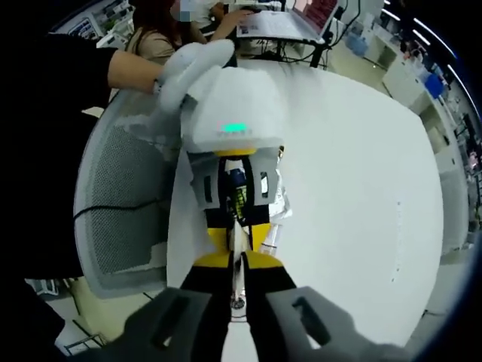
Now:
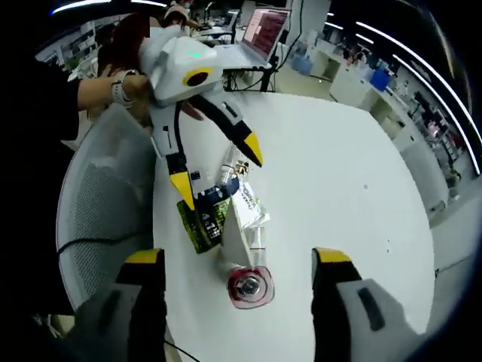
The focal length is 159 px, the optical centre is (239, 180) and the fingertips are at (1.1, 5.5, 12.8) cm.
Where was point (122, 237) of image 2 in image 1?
[140, 205]
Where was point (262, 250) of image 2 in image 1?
[273, 248]
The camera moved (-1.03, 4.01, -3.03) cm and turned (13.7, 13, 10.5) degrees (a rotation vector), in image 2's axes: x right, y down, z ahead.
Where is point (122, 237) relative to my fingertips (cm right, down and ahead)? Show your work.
Same point in image 1: (140, 205)
Lens distortion: too large to triangulate
Depth by eye ≈ 22.4 cm
Right of the camera ≈ -22.0 cm
Down from the camera ≈ 10.8 cm
From the fingertips = (right, down, depth) - fingertips = (-22.0, 10.8, 22.4) - (1.1, 5.5, 12.8) = (-23.1, 5.3, 9.6) cm
Between the fingers? no
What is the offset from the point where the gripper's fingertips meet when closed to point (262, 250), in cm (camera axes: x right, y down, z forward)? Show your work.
Same point in image 1: (273, 248)
Lens distortion: small
Corrected for the turn = (273, 248) rotated by (-13.7, -13, -10.5) degrees = (255, 290)
Shift in y = 290 - 250 = 40 px
Pixels from centre = 290 - 180 = 110 px
Depth = (focal length * move down - pixels from centre * move ahead) / shift = (159 * 4.01 - 110 * (-3.03)) / 40 = (637.59 - (-333.3)) / 40 = 970.89 / 40 = 24.3 cm
Right of the camera ≈ 3.8 cm
Down from the camera ≈ 11.6 cm
From the fingertips = (right, down, depth) - fingertips = (3.8, 11.6, 24.3) - (1.1, 5.5, 12.8) = (2.7, 6.1, 11.5) cm
Between the fingers? no
